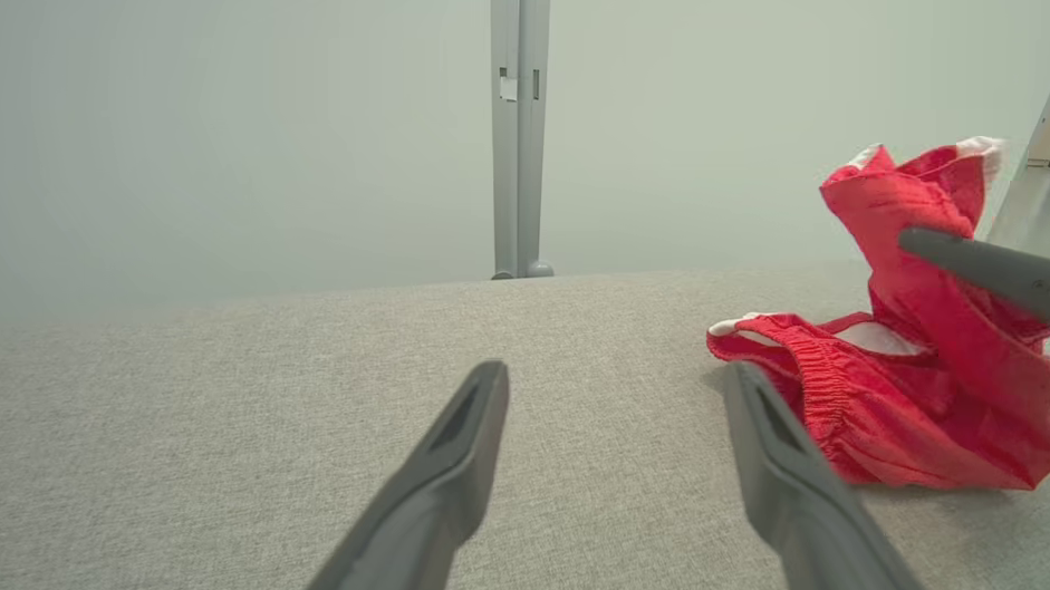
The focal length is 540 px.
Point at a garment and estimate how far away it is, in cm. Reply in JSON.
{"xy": [918, 380], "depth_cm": 26.8}
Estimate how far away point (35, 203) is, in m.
0.557
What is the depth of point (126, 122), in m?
0.553
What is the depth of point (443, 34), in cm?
61.7
